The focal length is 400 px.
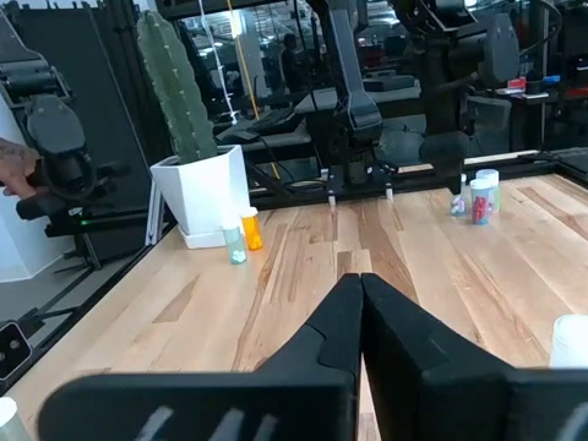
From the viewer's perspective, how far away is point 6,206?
8.832 feet

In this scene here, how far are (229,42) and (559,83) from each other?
260.0cm

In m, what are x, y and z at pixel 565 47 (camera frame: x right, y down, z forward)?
(1.391, -0.891, 1.906)

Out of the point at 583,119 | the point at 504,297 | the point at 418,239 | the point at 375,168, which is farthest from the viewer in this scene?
the point at 583,119

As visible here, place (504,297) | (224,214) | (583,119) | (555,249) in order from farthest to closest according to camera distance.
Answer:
(583,119) → (224,214) → (555,249) → (504,297)

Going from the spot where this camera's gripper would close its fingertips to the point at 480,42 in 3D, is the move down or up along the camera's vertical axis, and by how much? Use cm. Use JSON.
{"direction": "up", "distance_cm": 23.4}

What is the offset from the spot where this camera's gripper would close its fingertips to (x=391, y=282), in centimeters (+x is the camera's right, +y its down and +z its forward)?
(9.3, 5.3, 34.1)

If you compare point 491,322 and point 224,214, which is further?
point 224,214

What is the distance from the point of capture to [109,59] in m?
2.948

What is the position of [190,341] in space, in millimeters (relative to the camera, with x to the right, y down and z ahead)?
(-105, 124, 417)

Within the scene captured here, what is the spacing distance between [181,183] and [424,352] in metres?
0.569

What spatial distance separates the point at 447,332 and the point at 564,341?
238mm

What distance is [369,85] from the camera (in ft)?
3.871

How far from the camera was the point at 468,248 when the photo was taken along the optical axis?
1.614 feet

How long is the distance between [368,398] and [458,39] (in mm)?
434

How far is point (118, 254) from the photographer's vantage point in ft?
9.539

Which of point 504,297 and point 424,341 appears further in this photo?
point 504,297

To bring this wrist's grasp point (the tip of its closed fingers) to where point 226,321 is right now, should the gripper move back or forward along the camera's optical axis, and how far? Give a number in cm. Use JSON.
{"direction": "forward", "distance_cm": 33.0}

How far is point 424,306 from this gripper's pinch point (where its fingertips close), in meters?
0.317

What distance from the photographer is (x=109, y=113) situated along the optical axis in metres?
2.986

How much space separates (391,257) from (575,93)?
2.162 meters

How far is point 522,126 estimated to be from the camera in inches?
95.25

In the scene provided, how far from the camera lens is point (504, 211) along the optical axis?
0.575 metres

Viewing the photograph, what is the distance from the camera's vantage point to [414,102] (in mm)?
1044

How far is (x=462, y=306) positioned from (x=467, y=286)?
4.0 centimetres

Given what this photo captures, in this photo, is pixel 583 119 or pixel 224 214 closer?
pixel 224 214

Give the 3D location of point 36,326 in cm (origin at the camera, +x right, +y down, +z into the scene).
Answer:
(-29.0, 12.0, 46.9)
